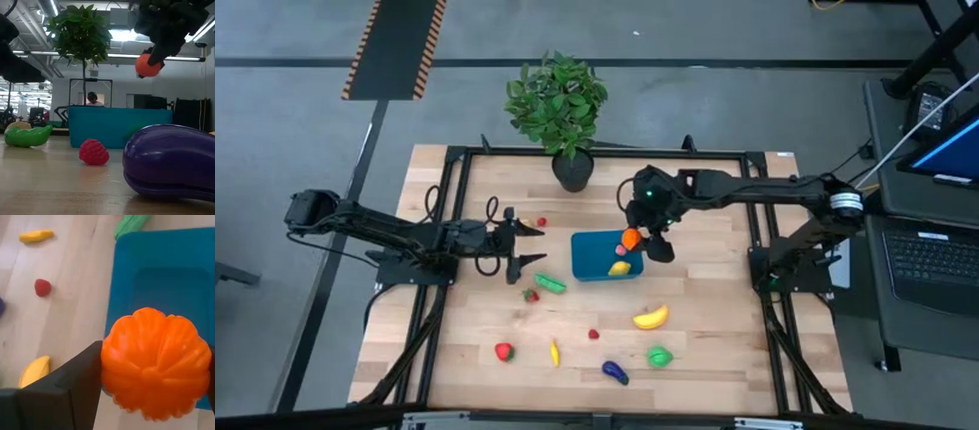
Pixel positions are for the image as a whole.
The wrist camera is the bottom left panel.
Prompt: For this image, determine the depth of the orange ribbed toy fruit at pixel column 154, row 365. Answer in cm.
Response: ~8.3 centimetres

